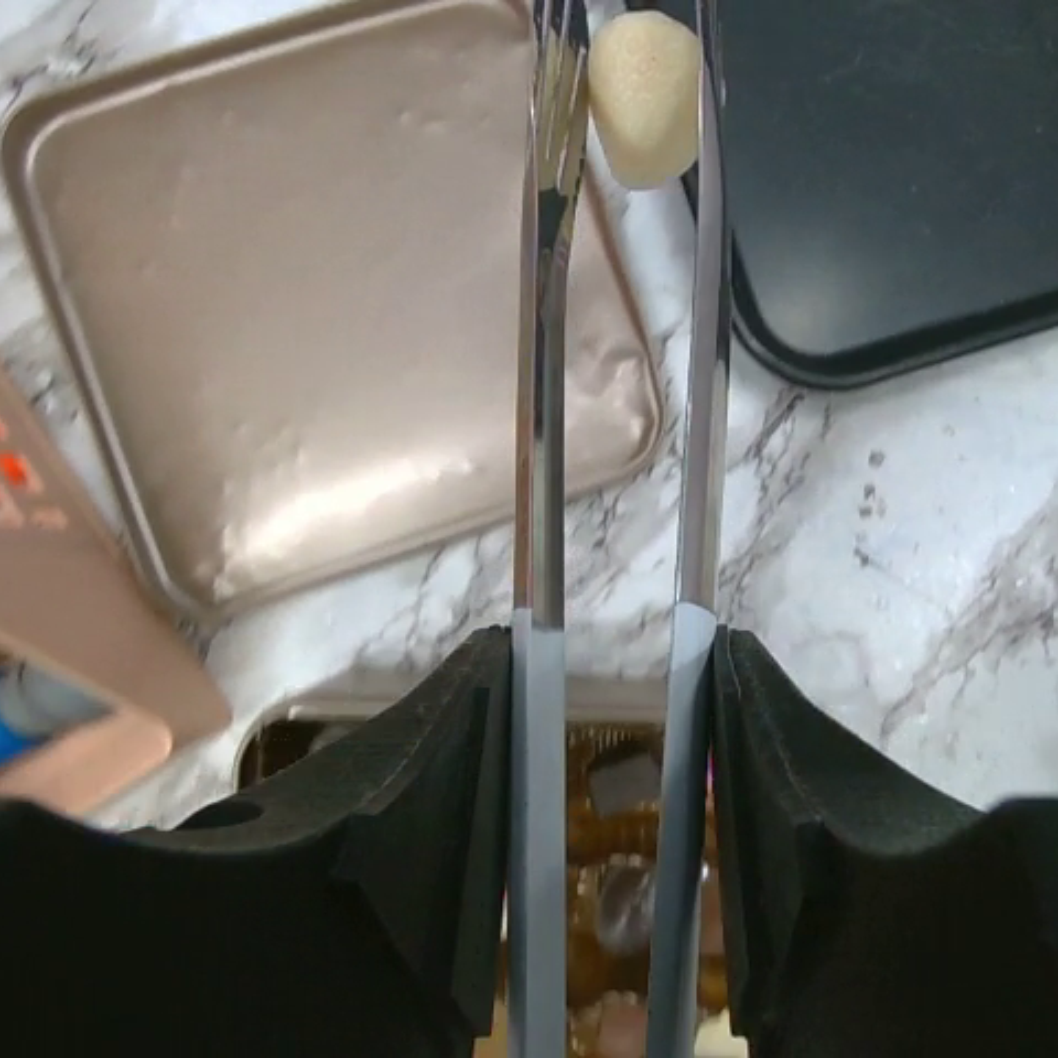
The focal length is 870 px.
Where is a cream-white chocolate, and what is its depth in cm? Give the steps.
Pixel: (644, 56)
Edges: (591, 100), (697, 100)
Apparent size = 697 - 591 = 106 px
Actual size ≈ 1.8 cm
Distance from the camera = focal length · actual size / apparent size = 870 · 1.8 / 106 = 14.8 cm
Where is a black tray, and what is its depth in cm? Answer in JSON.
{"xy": [964, 175], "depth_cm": 31.2}
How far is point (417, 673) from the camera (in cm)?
30.2
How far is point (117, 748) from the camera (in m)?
0.29
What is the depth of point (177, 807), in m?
0.30
